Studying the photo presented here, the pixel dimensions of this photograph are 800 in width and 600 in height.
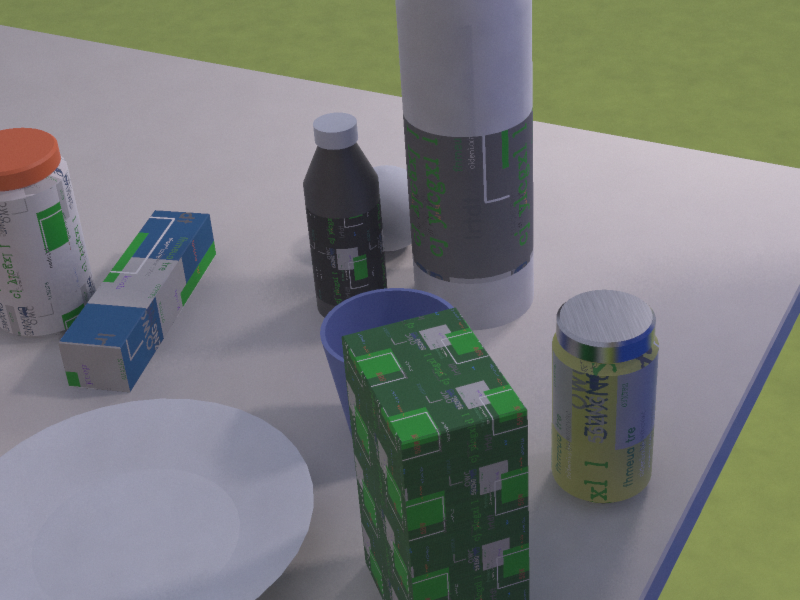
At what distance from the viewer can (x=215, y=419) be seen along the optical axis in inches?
34.02

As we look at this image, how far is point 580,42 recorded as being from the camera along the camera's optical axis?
346.4cm

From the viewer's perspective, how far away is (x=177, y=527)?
0.806 metres

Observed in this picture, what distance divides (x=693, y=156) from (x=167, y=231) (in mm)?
454

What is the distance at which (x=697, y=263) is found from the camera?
39.96 inches

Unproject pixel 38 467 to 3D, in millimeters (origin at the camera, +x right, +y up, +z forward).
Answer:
(-227, -105, 843)

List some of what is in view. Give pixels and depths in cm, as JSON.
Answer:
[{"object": "bottle", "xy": [343, 215], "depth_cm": 92.6}, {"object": "box", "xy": [138, 302], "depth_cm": 94.8}]

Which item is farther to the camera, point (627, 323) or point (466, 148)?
point (466, 148)

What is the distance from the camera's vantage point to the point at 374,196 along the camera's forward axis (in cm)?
93.4

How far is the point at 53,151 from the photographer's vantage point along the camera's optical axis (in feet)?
3.057

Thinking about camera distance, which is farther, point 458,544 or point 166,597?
point 166,597

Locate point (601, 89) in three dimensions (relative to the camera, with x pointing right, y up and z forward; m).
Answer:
(0.485, 0.507, 3.230)

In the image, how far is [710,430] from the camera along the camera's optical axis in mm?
855

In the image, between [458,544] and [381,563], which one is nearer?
[458,544]

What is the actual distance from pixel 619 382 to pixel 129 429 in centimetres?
32.3

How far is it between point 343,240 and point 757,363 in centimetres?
29.6

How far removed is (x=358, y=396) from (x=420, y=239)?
279 mm

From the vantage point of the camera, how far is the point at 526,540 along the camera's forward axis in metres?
0.675
